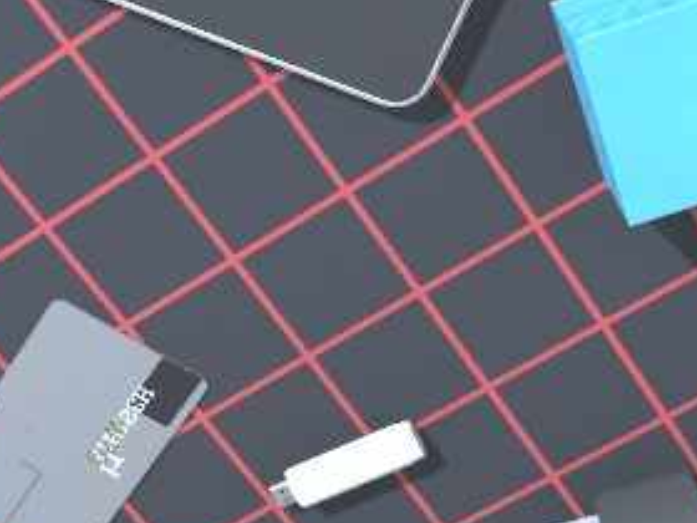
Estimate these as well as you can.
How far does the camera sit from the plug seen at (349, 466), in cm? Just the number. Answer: 42.8
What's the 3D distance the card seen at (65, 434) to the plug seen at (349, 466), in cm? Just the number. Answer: 8.8
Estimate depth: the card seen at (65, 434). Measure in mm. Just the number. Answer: 428
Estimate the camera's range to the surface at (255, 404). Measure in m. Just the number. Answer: 0.426
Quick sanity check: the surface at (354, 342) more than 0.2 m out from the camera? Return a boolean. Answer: true
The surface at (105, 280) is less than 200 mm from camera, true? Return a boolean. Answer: false
